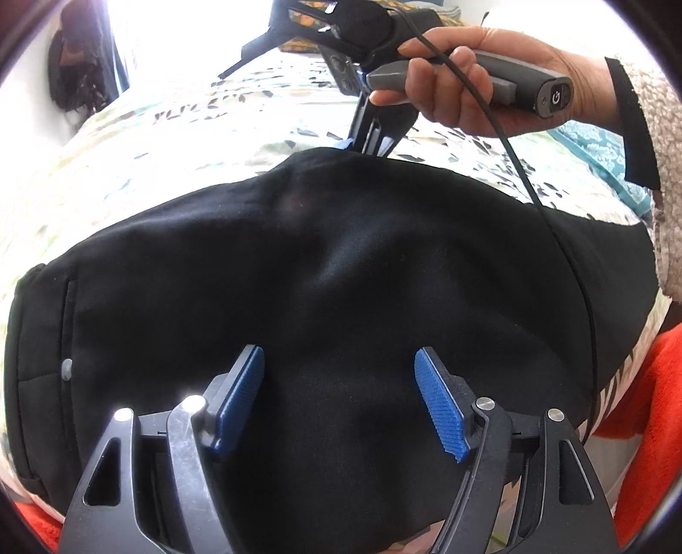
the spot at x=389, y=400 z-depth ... 0.104 metres
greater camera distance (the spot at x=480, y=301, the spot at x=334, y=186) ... the spot at x=334, y=186
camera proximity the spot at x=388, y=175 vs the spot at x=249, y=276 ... the spot at x=249, y=276
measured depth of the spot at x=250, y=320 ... 0.120 metres
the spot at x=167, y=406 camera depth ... 0.095 metres
